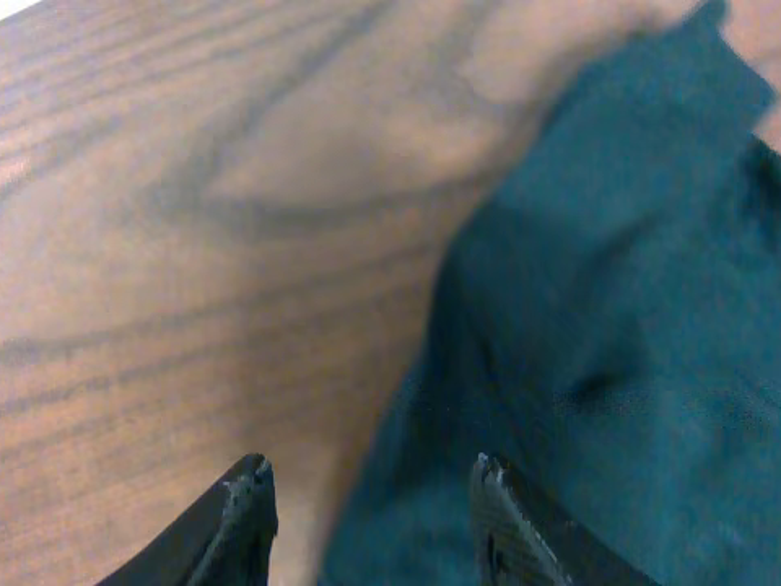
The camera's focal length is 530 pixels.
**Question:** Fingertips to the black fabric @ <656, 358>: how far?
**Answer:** Approx. 0.079 meters

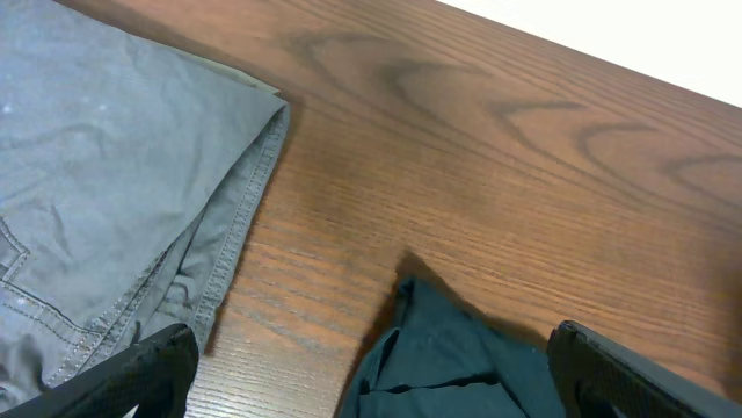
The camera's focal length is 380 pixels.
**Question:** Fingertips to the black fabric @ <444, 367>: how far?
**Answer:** Approx. 0.233 meters

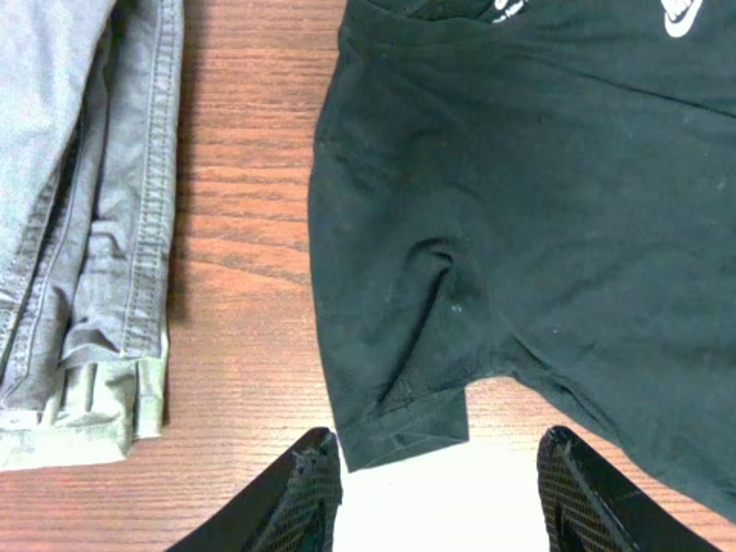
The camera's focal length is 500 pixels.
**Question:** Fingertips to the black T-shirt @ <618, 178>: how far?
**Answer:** Approx. 0.241 meters

